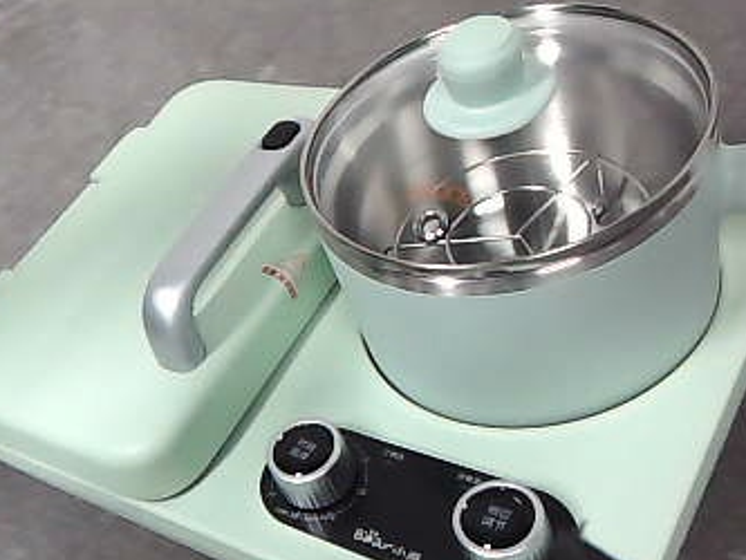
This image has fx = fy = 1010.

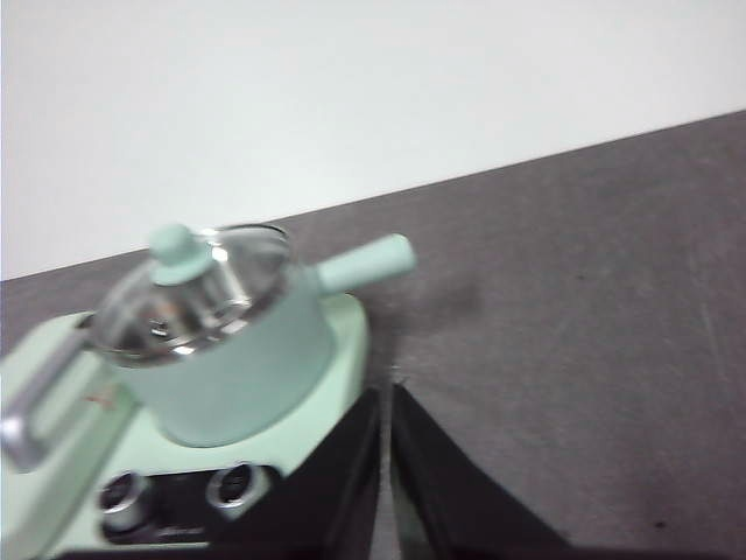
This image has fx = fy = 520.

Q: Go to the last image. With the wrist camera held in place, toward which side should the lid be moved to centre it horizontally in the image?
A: right
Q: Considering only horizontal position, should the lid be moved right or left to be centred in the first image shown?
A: left
